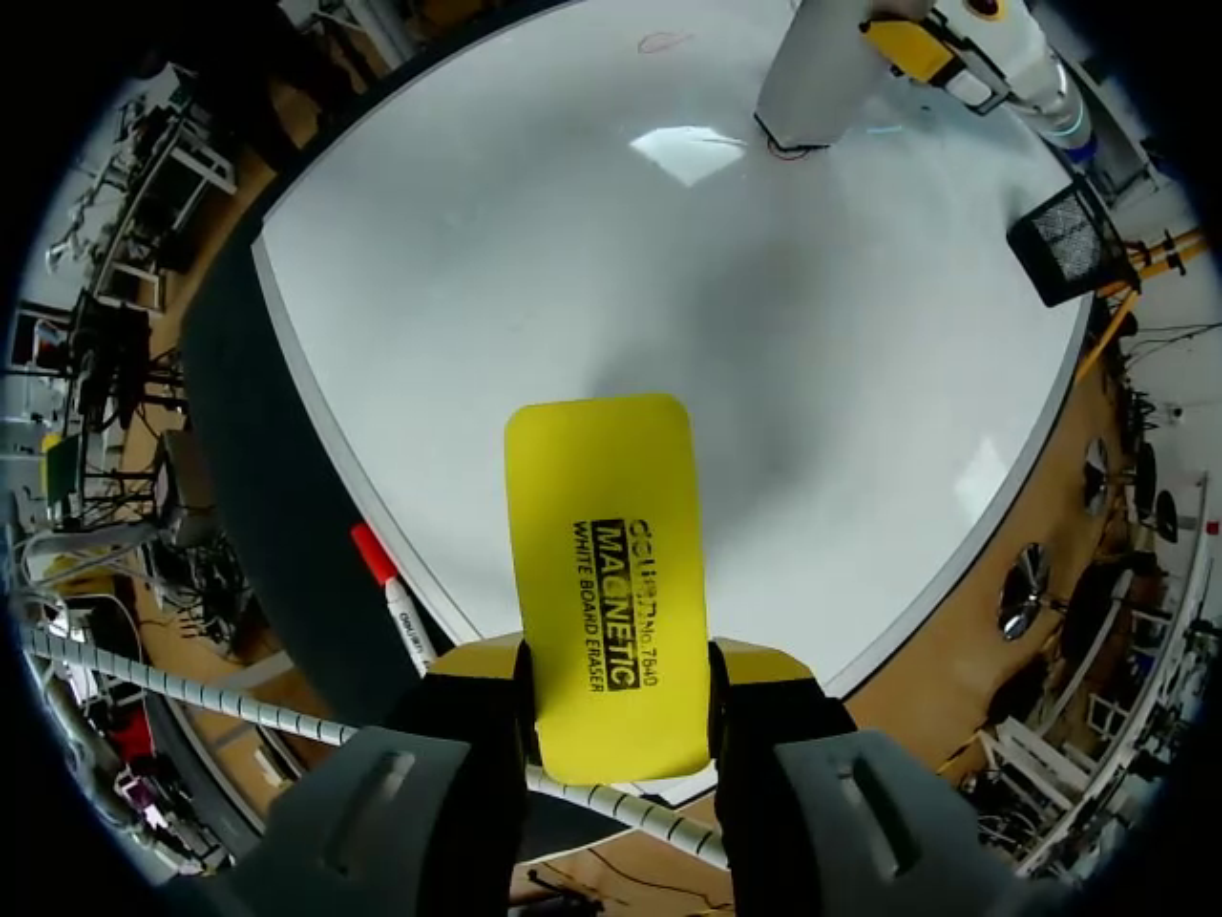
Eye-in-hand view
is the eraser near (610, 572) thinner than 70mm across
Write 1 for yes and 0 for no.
1
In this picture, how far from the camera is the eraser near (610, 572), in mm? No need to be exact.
97mm
